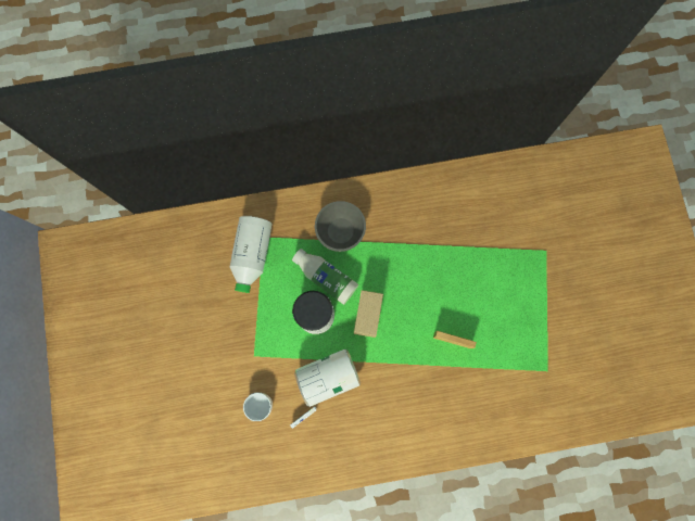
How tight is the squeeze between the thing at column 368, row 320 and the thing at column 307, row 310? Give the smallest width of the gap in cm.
4.4 centimetres

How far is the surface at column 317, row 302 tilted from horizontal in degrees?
0°

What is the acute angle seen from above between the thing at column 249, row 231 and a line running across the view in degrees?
81°

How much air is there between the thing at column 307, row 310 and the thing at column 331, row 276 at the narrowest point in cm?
1.2 centimetres

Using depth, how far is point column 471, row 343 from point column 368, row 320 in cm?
20.2 centimetres

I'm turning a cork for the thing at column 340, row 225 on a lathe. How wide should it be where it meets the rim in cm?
9.4 centimetres

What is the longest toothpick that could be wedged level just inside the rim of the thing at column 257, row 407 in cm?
5.0 centimetres

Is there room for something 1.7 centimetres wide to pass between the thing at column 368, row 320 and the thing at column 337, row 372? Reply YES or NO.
YES

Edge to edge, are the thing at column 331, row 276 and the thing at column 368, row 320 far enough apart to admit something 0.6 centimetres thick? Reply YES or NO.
YES

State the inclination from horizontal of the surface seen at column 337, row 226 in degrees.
1°

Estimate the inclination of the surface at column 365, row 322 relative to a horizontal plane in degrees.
0°

